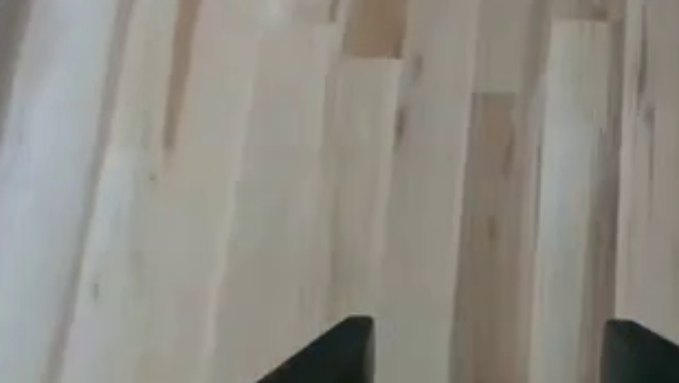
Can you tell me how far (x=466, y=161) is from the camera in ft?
1.344

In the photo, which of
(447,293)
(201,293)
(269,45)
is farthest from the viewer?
(269,45)

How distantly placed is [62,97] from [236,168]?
0.416ft

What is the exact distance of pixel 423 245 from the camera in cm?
40.2

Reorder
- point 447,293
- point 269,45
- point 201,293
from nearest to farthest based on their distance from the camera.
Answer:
point 447,293 < point 201,293 < point 269,45

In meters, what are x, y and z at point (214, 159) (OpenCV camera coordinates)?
(-0.073, -0.019, 0.444)

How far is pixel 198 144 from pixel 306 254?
9.8cm

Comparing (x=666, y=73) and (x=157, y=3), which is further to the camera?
(x=157, y=3)

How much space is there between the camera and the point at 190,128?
45.4 cm

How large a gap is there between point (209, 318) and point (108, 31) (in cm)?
20.0

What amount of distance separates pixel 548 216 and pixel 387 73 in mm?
130

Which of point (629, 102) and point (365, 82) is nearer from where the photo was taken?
point (629, 102)

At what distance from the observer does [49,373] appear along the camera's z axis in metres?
0.431

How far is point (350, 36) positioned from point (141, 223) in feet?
0.555

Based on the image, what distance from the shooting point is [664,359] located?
0.083 m

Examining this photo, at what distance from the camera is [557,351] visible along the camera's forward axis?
0.370 metres

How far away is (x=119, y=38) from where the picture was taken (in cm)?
48.2

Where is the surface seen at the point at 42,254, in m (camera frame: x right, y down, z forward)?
(-0.176, 0.038, 0.452)

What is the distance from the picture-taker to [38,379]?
0.431 meters

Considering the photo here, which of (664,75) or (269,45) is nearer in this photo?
(664,75)

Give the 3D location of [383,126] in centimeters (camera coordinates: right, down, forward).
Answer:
(2.7, -3.8, 42.7)

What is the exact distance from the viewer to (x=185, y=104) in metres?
0.459

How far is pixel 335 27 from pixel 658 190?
21.8 cm
